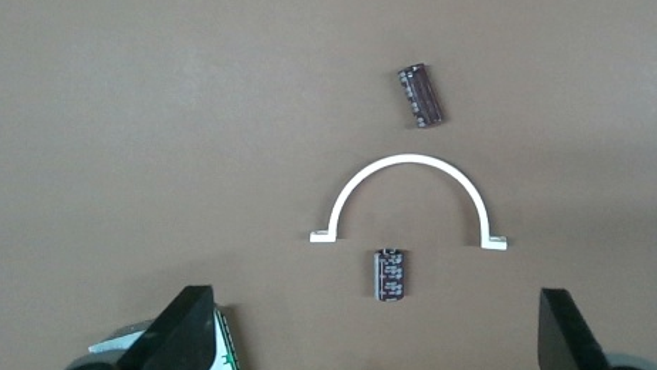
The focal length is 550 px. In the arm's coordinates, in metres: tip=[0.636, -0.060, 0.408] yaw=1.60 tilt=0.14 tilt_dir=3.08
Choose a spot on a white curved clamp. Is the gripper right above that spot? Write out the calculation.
White curved clamp: at (326, 235)
Where the gripper would land: (398, 189)
Error right in the image: about -0.072 m
Error up in the image: about -0.043 m
Image right, in the arm's axes = (cos(yaw), sin(yaw)) = (cos(1.60), sin(1.60)) = (-0.029, 1.000)
Image up, in the arm's axes = (-sin(yaw), cos(yaw)) = (-1.000, -0.029)
Move = error right * image right + error up * image up = -0.072 * (-0.029, 1.000) + (-0.043) * (-1.000, -0.029) = (0.045, -0.071) m
New position = tip + move = (0.636, -0.060) + (0.045, -0.071) = (0.681, -0.131) m
Length of the move = sqrt(0.045^2 + (-0.071)^2) = 0.084 m
Lined up (within 0.02 m)? 0.084 >= 0.02, so no
